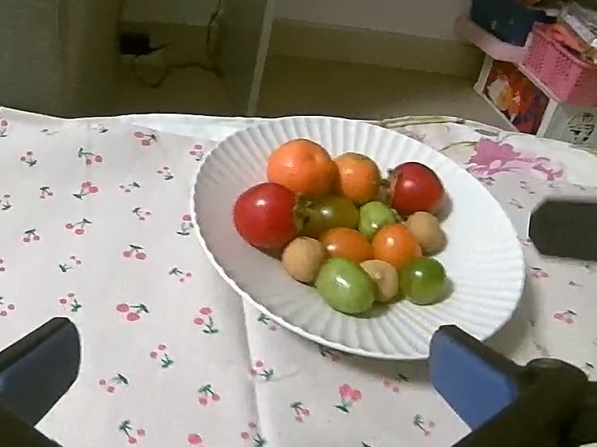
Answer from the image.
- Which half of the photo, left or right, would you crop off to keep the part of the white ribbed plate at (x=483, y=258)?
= left
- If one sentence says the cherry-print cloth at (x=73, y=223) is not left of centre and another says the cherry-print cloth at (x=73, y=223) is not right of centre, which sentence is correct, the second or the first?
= the second
